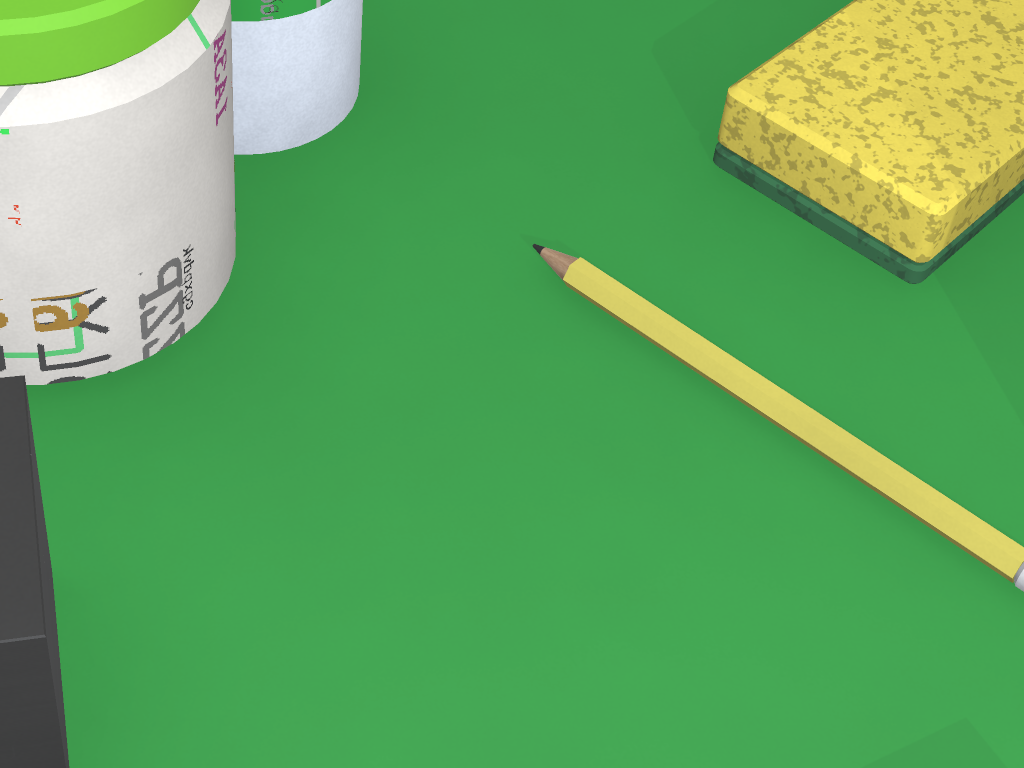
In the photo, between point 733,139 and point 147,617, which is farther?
point 733,139

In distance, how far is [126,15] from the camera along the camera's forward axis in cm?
35.0

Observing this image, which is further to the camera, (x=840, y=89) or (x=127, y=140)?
(x=840, y=89)

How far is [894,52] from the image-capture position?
1.572 ft

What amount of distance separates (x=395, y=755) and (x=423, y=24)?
22.8 cm

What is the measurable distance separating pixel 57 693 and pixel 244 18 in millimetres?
180

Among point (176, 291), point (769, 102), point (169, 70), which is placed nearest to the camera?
point (169, 70)

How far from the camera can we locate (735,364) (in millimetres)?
423

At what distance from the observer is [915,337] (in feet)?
1.459

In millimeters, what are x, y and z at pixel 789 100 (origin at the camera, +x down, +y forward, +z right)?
(-69, 462, 68)

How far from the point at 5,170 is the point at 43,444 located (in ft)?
0.218

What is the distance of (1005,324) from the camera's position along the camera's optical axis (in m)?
0.451

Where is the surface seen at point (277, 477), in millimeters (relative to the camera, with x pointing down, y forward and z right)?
(20, 398, -49)

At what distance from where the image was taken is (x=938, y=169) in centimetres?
44.9

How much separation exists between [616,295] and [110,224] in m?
0.119

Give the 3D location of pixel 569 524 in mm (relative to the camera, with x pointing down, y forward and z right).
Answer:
(29, 396, 12)

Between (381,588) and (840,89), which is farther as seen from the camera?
(840,89)

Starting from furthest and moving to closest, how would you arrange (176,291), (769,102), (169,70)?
(769,102) → (176,291) → (169,70)

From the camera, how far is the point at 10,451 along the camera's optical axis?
322 millimetres

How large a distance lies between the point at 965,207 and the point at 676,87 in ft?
0.296

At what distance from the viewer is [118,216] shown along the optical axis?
37.7 cm

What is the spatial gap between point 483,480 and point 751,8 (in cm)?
19.3

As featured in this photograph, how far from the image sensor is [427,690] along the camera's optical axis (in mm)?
365
